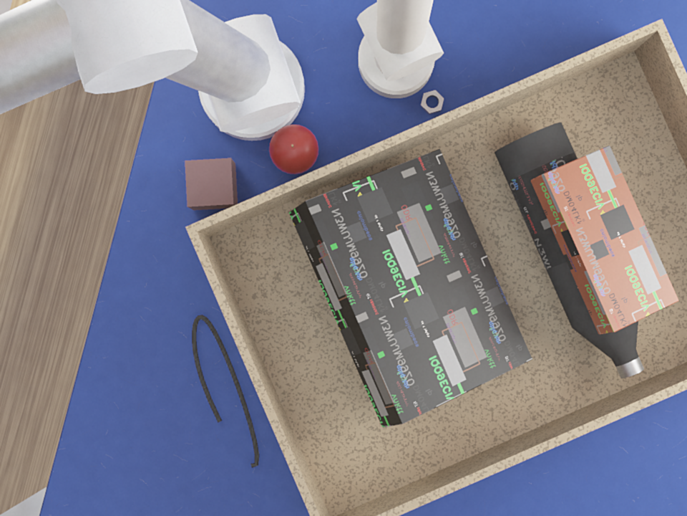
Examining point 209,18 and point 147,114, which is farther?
point 147,114

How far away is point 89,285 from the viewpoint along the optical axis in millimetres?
2113

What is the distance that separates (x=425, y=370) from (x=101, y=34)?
601 mm

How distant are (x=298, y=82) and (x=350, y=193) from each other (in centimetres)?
17.4

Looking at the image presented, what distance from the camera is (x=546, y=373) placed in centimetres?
150.0

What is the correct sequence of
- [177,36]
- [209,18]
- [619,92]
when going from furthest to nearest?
[619,92] > [209,18] > [177,36]

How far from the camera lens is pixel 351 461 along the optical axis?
1.499 metres

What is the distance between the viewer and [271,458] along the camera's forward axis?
1.503 meters

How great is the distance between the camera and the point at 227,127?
4.627ft

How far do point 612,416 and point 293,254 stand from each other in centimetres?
43.2

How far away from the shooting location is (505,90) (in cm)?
139.6

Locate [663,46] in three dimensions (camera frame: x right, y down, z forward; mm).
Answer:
(370, -244, 1402)

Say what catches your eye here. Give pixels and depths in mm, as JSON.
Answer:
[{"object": "block", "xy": [211, 183], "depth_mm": 1459}]

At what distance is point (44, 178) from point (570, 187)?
73.0cm

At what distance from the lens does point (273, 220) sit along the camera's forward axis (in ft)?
4.954

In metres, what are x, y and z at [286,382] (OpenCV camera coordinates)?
(-0.071, 0.154, 1.503)

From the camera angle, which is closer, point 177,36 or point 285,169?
point 177,36

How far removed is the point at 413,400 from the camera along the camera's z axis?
1.380 m
